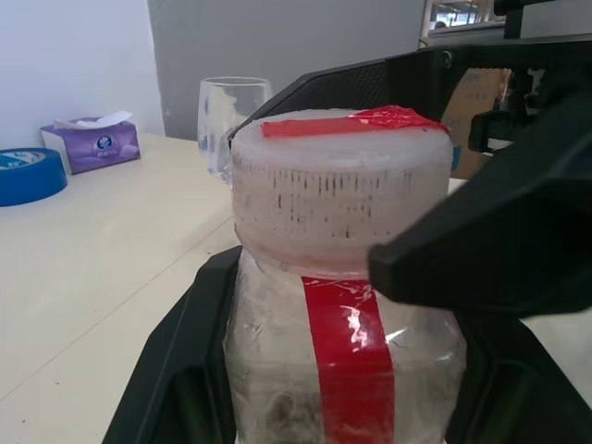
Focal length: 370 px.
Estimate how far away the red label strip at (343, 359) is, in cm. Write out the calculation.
Actual size ≈ 1.2 cm
Edge pixels: (317, 364), (389, 353)
Size in pixels = √((389 - 317)² + (364 - 353)²) = 73 px
Distance = focal length × actual size / size in pixels = 370 × 1.2 / 73 = 6.1 cm
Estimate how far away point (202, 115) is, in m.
0.29
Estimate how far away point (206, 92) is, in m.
0.28
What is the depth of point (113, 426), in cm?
5.3
